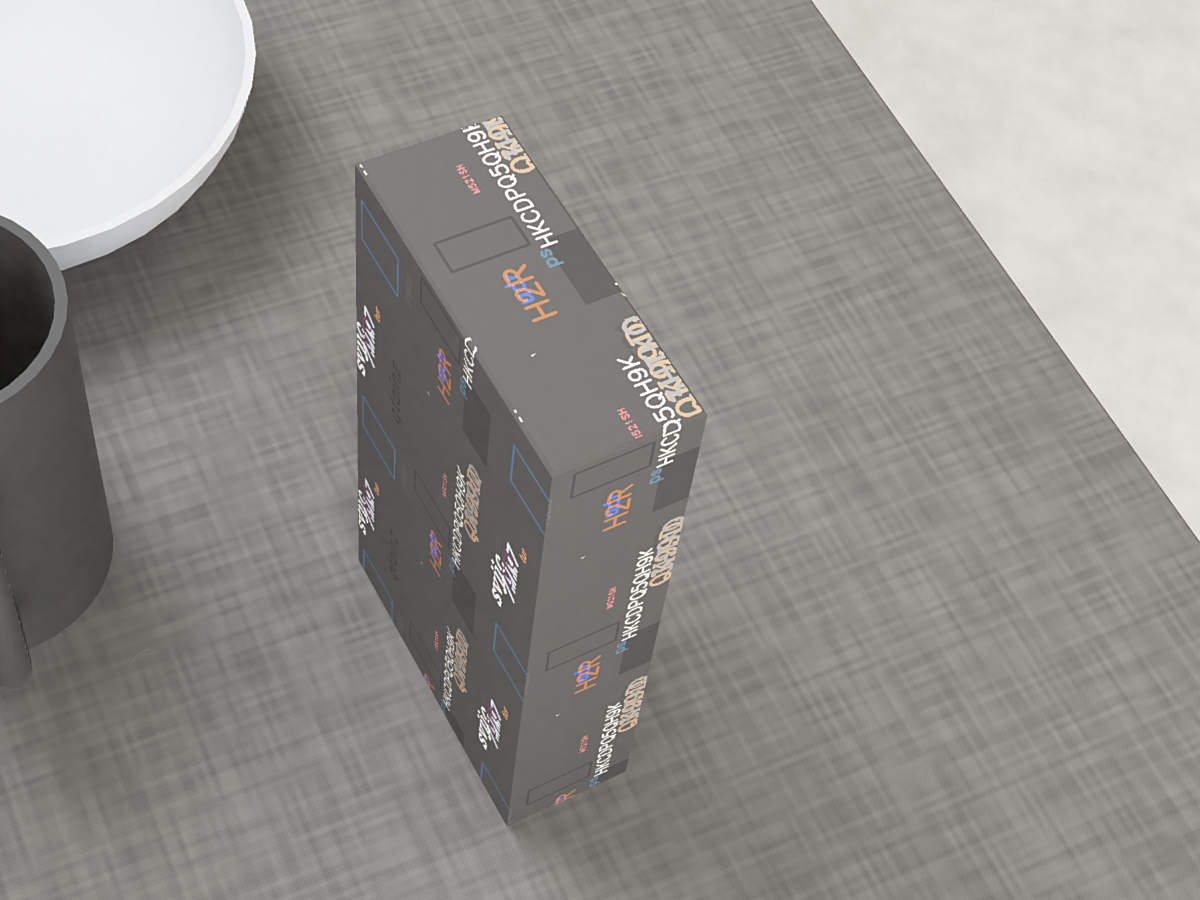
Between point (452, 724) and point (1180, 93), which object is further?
point (1180, 93)

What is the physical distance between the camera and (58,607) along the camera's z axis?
562 millimetres

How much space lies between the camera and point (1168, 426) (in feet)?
5.18

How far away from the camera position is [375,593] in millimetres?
587

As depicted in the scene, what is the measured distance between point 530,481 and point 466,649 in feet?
0.35

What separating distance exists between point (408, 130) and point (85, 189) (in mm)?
108

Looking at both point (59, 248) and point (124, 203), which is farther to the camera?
point (124, 203)

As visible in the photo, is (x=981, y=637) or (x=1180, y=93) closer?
(x=981, y=637)

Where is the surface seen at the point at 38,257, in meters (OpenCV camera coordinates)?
(-0.139, -0.048, 0.508)

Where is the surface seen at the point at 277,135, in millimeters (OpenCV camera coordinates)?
(-108, -105, 684)

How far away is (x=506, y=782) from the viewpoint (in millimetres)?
533

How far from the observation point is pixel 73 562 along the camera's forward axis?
0.55 metres

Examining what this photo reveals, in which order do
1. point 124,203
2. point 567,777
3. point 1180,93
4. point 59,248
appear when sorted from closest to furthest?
point 567,777 → point 59,248 → point 124,203 → point 1180,93

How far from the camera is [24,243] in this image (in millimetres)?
511

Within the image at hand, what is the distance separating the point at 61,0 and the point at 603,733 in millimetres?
329

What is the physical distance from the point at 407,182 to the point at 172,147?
0.767 feet

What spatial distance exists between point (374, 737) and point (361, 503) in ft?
0.21

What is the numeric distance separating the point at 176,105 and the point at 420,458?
9.13 inches

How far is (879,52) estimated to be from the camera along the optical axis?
5.864 ft

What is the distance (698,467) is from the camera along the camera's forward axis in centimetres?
62.3

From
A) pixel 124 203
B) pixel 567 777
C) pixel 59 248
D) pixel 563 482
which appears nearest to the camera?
pixel 563 482

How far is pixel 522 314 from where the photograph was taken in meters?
0.43

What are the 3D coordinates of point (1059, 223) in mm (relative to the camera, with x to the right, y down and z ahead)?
(379, -187, 1691)
